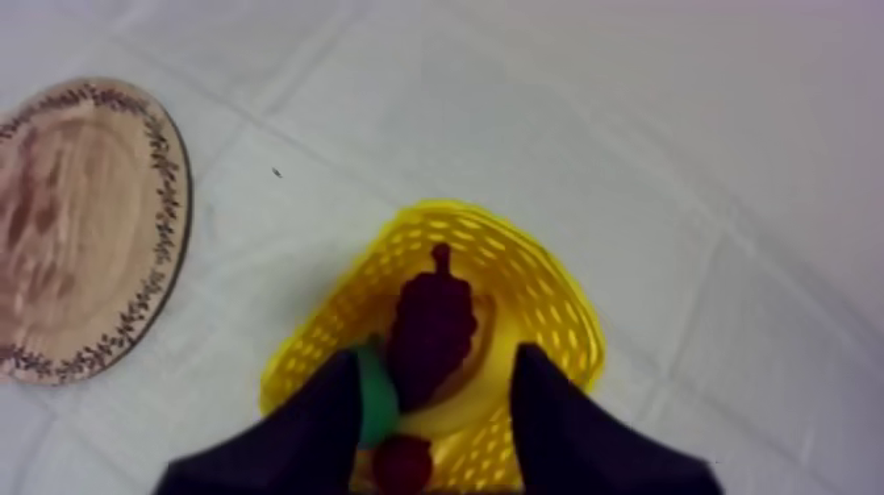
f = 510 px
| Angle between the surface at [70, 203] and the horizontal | 1 degree |
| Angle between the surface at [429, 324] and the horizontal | 8 degrees |
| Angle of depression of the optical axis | 75 degrees |
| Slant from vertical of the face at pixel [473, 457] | 46 degrees |
